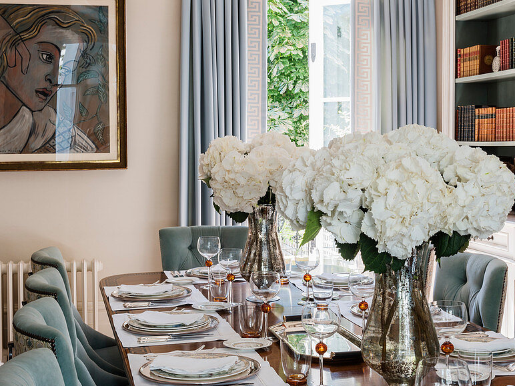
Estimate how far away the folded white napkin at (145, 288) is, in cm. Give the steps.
Edges: (118, 290), (172, 288)
Actual size: about 20.0 cm
Apparent size = sqrt((172 - 118)^2 + (290 - 288)^2) = 54 px
Focal length: about 720 px
Distance = focal length * actual size / apparent size = 720 * 20.0 / 54 = 266.7 cm
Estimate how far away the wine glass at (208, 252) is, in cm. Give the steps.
Edges: (209, 236), (209, 283)
Actual size: about 17.3 cm
Apparent size = 283 - 236 = 47 px
Distance = focal length * actual size / apparent size = 720 * 17.3 / 47 = 265.0 cm
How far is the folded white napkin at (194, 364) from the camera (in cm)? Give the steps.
Edges: (150, 365), (233, 366)
Actual size: about 19.5 cm
Apparent size = sqrt((233 - 150)^2 + (366 - 365)^2) = 83 px
Distance = focal length * actual size / apparent size = 720 * 19.5 / 83 = 169.2 cm
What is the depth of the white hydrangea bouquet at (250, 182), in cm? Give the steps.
Edges: (199, 156), (298, 156)
Actual size: about 32.6 cm
Apparent size = 298 - 199 = 99 px
Distance = focal length * actual size / apparent size = 720 * 32.6 / 99 = 237.1 cm
